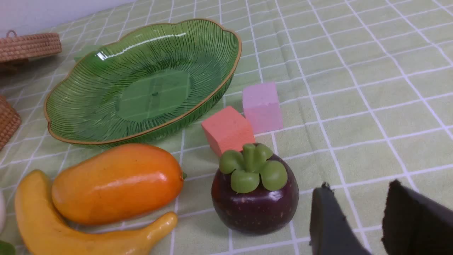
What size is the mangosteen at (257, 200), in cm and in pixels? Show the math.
True span ≈ 6.0 cm
Edge pixels: (240, 151), (269, 233)
Span in the image = √((269 - 240)² + (233 - 151)²) = 87 px
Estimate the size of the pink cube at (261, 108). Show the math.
True span ≈ 4.9 cm
Edge pixels: (257, 84), (266, 131)
Span in the image = √((266 - 257)² + (131 - 84)²) = 48 px
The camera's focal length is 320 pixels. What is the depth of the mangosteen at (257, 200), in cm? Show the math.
Depth = focal length · true span / span in the image = 320 · 6.0 / 87 = 22.1 cm
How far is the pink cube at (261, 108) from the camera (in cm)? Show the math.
Depth = focal length · true span / span in the image = 320 · 4.9 / 48 = 32.7 cm
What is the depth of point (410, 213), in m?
0.097
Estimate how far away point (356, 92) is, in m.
0.337
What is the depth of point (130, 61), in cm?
48.3
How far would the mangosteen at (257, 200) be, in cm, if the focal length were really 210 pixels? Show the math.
Depth = focal length · true span / span in the image = 210 · 6.0 / 87 = 14.5 cm
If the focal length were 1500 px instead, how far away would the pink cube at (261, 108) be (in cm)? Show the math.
Depth = focal length · true span / span in the image = 1500 · 4.9 / 48 = 153.1 cm
